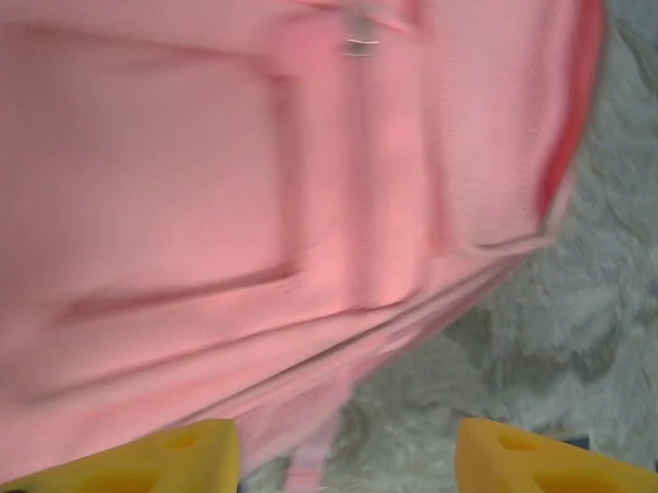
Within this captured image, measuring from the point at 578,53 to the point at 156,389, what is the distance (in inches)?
10.09

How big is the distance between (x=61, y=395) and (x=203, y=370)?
0.04 metres

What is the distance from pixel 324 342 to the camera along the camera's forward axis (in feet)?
0.56

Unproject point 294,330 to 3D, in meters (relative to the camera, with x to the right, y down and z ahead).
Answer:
(-0.011, 0.028, 0.161)

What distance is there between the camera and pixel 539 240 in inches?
10.76

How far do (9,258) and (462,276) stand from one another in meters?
0.19

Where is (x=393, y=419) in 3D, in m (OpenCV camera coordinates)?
(0.047, 0.127, 0.350)

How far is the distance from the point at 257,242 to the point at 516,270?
0.35 meters

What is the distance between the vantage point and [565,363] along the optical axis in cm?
49.0

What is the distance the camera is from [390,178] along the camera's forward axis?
0.18 meters

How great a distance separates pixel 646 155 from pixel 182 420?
678 mm

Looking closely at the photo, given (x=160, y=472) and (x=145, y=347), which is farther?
(x=145, y=347)

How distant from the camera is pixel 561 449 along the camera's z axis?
7.4 centimetres

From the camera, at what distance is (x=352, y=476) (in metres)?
0.33

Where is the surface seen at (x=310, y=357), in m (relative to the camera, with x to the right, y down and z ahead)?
(-0.006, 0.039, 0.169)

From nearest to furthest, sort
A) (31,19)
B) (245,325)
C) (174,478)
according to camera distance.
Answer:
1. (174,478)
2. (31,19)
3. (245,325)

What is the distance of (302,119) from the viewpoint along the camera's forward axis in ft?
0.51

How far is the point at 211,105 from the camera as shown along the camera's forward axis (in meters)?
0.14

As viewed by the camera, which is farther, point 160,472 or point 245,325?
point 245,325

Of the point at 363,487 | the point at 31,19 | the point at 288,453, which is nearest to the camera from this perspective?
the point at 31,19

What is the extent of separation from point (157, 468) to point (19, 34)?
4.02 inches

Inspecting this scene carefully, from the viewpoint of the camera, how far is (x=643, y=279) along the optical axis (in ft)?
1.99

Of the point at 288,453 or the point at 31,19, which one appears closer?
the point at 31,19
